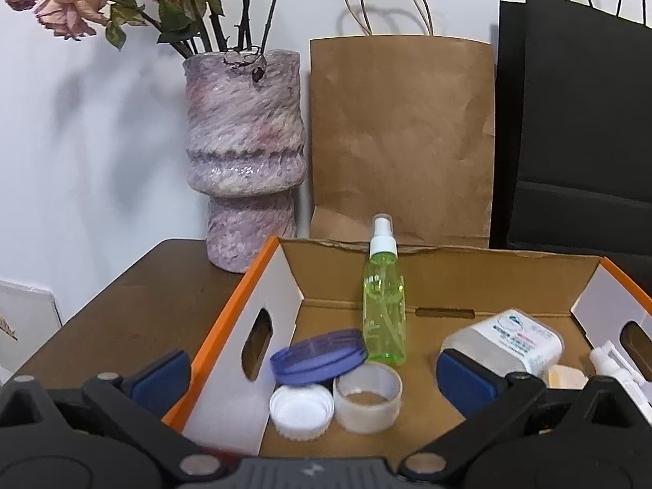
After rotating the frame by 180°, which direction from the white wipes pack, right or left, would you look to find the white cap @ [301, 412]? Right
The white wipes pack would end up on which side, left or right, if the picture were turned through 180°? Left
